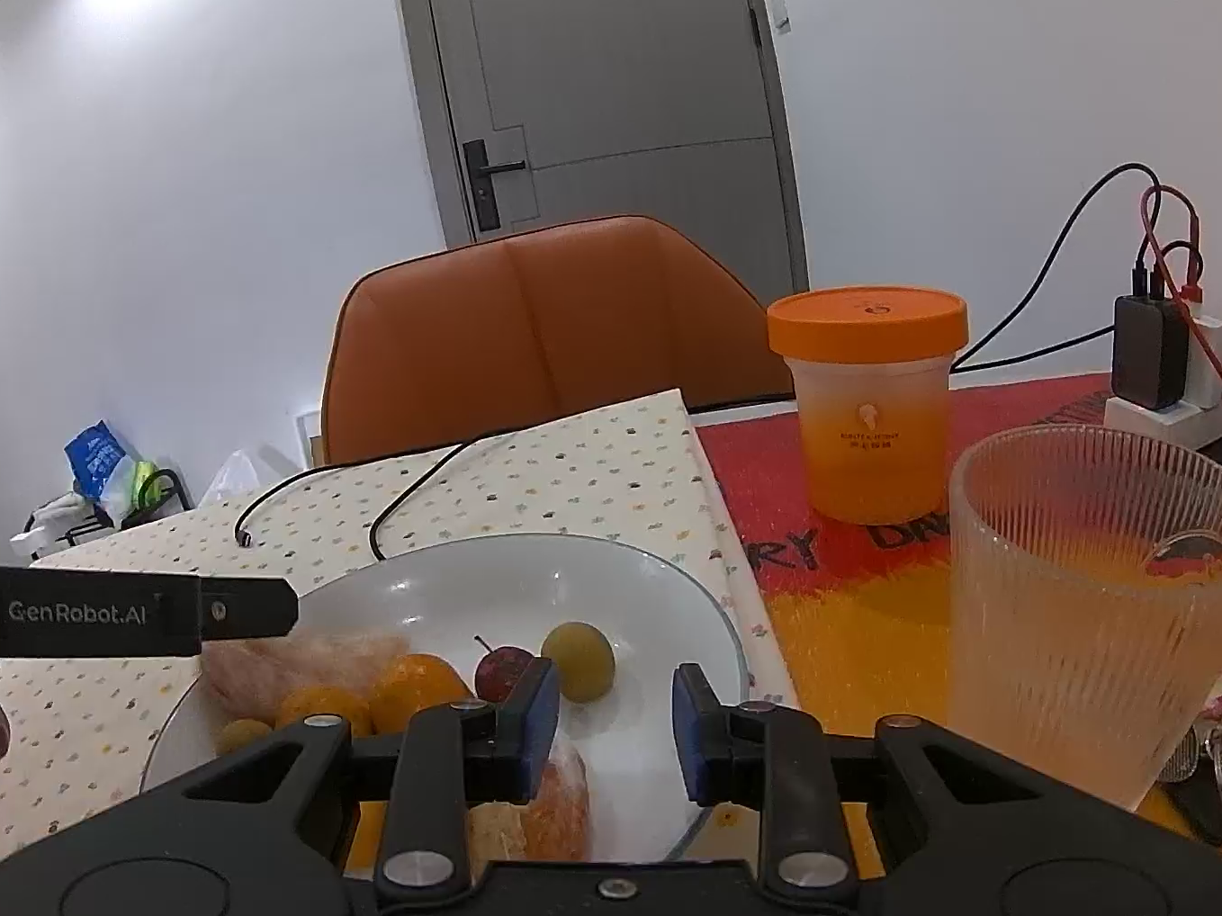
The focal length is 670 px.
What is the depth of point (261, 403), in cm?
168.7
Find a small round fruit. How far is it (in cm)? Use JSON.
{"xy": [580, 650], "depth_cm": 23.0}
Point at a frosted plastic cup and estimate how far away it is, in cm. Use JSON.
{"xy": [1110, 560], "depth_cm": 16.1}
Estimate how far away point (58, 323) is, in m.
1.49
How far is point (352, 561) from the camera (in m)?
0.38
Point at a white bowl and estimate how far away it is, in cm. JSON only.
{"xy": [506, 588], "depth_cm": 27.6}
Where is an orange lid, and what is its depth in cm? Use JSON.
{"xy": [850, 325], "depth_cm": 27.5}
